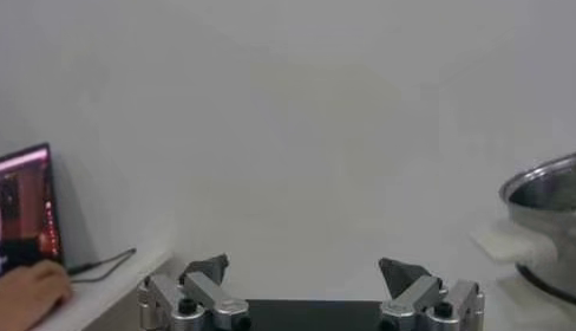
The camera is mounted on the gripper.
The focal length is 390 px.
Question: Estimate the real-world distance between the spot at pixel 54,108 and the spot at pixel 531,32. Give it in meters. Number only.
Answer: 0.829

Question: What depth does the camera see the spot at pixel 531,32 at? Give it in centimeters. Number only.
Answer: 58.8

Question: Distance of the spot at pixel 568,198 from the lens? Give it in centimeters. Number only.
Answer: 43.2

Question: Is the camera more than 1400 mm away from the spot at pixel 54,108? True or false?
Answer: false

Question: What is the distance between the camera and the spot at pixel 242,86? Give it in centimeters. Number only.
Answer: 66.8

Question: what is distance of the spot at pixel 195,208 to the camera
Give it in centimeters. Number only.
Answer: 70.2

